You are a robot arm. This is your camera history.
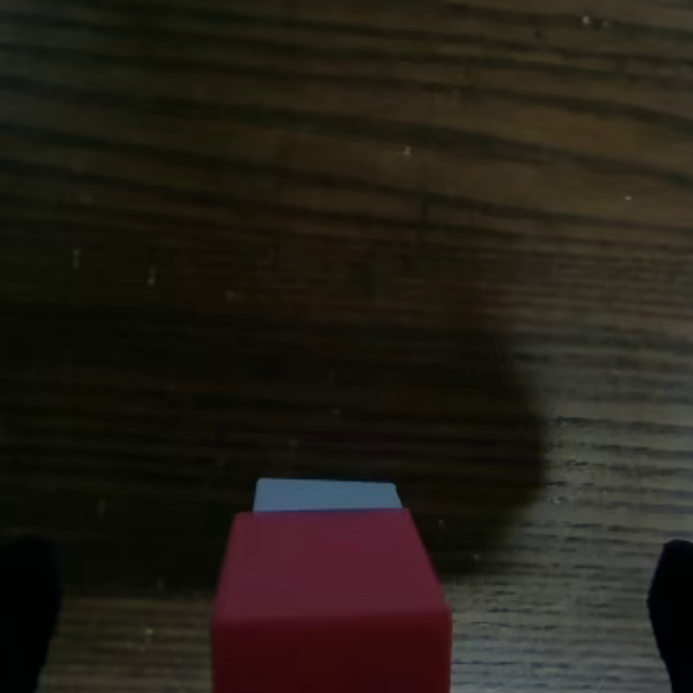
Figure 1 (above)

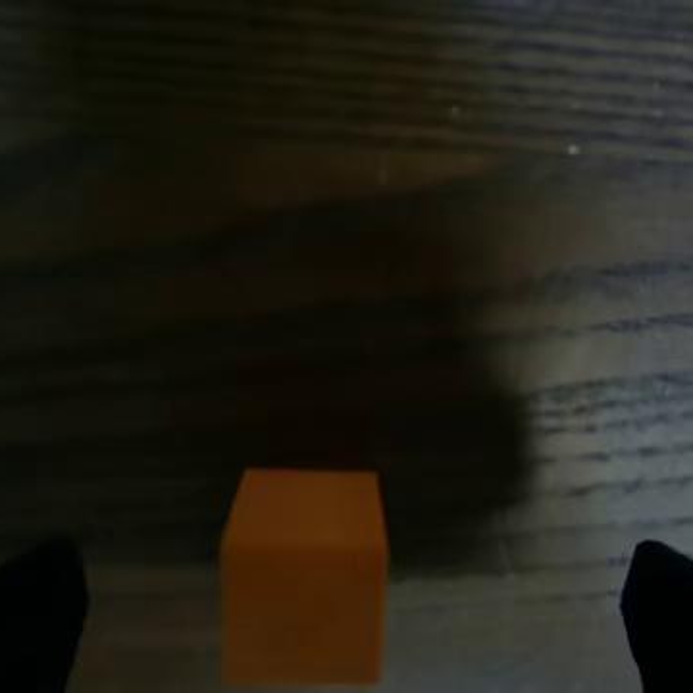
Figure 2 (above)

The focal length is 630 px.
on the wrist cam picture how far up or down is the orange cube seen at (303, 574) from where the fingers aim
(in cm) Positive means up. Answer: 0.4
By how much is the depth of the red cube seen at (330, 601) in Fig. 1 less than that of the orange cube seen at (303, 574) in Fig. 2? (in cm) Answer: 2.4
